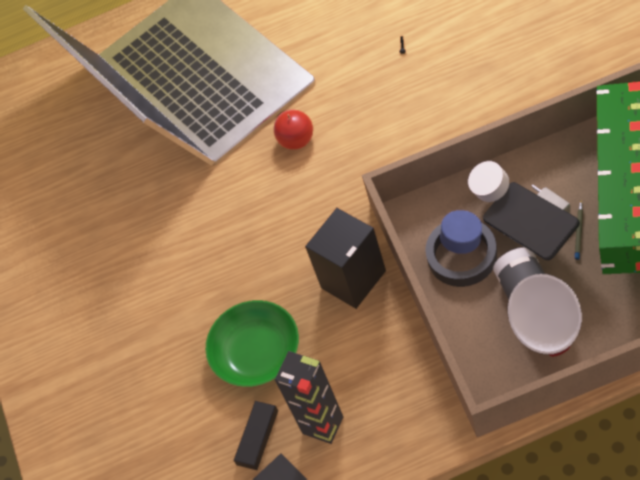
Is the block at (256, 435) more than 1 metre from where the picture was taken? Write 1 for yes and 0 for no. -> 1
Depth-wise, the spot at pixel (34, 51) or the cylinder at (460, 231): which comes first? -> the cylinder at (460, 231)
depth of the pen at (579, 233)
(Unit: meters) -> about 1.83 metres
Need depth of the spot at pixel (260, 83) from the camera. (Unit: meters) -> about 2.07 metres
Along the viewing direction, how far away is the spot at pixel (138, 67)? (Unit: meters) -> about 2.13 metres
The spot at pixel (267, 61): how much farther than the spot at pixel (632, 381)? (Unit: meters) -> about 0.37 metres
